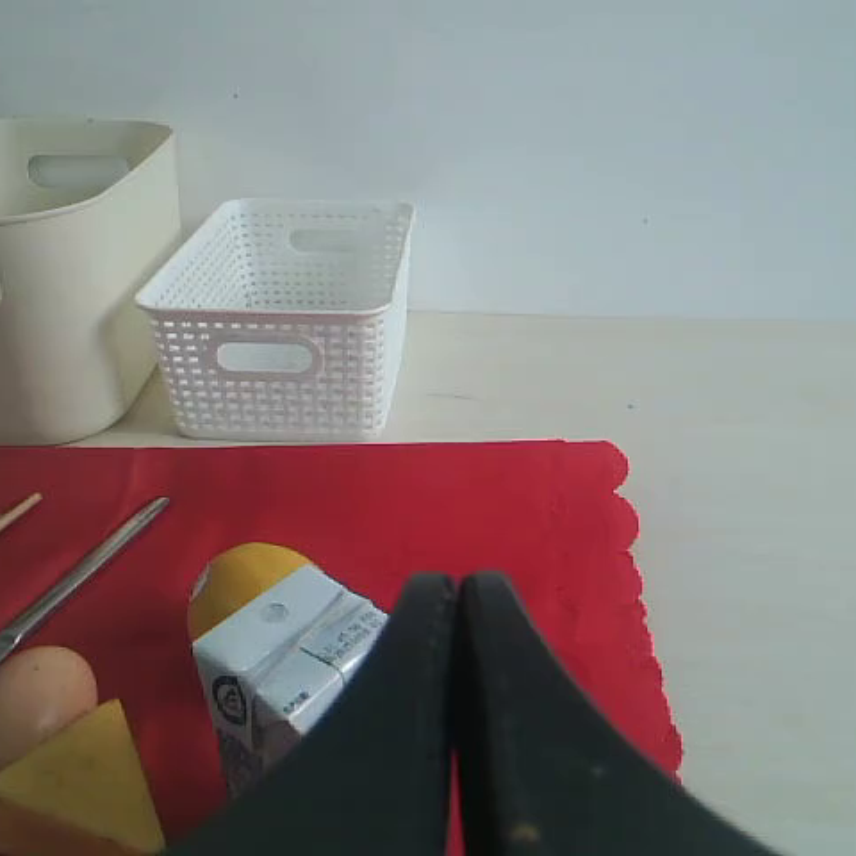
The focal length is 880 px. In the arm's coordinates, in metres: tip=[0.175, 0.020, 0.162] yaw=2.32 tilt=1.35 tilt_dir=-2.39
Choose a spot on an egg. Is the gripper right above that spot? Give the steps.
Egg: pixel (45, 687)
Going straight down, the gripper lands: below the picture
Gap right in the picture ≈ -0.147 m
Gap up in the picture ≈ 0.127 m
Picture right, in the arm's axes = (cos(yaw), sin(yaw)) = (cos(2.32), sin(2.32)) = (-0.681, 0.732)
Picture up, in the arm's axes = (-sin(yaw), cos(yaw)) = (-0.732, -0.681)
Move = gap right × picture right + gap up × picture up = -0.147 × (-0.681, 0.732) + 0.127 × (-0.732, -0.681) = (0.007, -0.194) m
Goal = tip + move = (0.175, 0.020) + (0.007, -0.194) = (0.182, -0.174) m
Length of the move = √(0.007² + (-0.194)²) = 0.194 m
Lined up (within 0.02 m)? 0.194 ≥ 0.02, so no
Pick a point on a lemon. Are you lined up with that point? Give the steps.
Lemon: pixel (246, 569)
Going straight down, the gripper lands: below the picture
Gap right in the picture ≈ -0.081 m
Gap up in the picture ≈ 0.168 m
Picture right, in the arm's axes = (cos(yaw), sin(yaw)) = (cos(2.32), sin(2.32)) = (-0.681, 0.732)
Picture up, in the arm's axes = (-sin(yaw), cos(yaw)) = (-0.732, -0.681)
Move = gap right × picture right + gap up × picture up = -0.081 × (-0.681, 0.732) + 0.168 × (-0.732, -0.681) = (-0.068, -0.174) m
Goal = tip + move = (0.175, 0.020) + (-0.068, -0.174) = (0.107, -0.154) m
Length of the move = √((-0.068)² + (-0.174)²) = 0.187 m
Lined up (within 0.02 m)? 0.187 ≥ 0.02, so no
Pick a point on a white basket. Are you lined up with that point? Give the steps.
White basket: pixel (29, 227)
Going straight down, the gripper lands: below the picture
Gap right in the picture ≈ -0.215 m
Gap up in the picture ≈ 0.345 m
Picture right, in the arm's axes = (cos(yaw), sin(yaw)) = (cos(2.32), sin(2.32)) = (-0.681, 0.732)
Picture up, in the arm's axes = (-sin(yaw), cos(yaw)) = (-0.732, -0.681)
Move = gap right × picture right + gap up × picture up = -0.215 × (-0.681, 0.732) + 0.345 × (-0.732, -0.681) = (-0.106, -0.392) m
Goal = tip + move = (0.175, 0.020) + (-0.106, -0.392) = (0.069, -0.372) m
Length of the move = √((-0.106)² + (-0.392)²) = 0.406 m
Lined up (within 0.02 m)? 0.406 ≥ 0.02, so no
